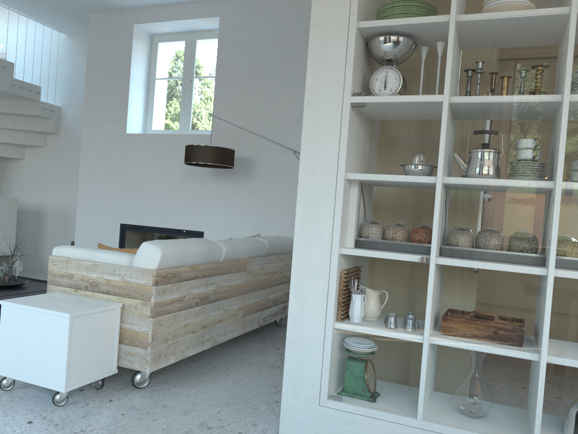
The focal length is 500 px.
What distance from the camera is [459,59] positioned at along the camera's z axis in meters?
2.10

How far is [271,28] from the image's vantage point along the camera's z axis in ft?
16.4

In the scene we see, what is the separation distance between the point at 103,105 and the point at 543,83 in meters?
5.03

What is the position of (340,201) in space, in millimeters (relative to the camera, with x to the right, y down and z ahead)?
(232, -99, 2275)

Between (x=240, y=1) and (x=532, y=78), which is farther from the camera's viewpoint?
(x=240, y=1)

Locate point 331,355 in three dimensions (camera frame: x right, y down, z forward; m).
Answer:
(0.20, 0.61, 2.30)

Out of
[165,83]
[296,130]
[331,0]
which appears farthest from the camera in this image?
[165,83]

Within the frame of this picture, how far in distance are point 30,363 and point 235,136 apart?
10.2 ft

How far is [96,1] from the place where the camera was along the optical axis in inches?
217

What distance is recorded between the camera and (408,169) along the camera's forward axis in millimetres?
2175

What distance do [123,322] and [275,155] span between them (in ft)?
8.49

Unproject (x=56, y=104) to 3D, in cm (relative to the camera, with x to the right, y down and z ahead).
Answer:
(-316, -162, 680)

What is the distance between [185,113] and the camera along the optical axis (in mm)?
5734

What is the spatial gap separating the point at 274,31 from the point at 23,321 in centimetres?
361

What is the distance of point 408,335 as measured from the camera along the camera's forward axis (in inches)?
85.2

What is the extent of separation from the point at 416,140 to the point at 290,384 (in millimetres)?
1258

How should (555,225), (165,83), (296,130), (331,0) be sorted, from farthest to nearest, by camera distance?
1. (165,83)
2. (296,130)
3. (331,0)
4. (555,225)

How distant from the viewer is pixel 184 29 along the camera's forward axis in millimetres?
5691

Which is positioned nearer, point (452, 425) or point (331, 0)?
point (452, 425)

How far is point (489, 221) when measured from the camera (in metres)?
2.05

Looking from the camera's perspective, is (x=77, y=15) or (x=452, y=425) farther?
(x=77, y=15)

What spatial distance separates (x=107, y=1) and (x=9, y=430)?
4719 mm

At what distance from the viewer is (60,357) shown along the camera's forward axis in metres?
2.50
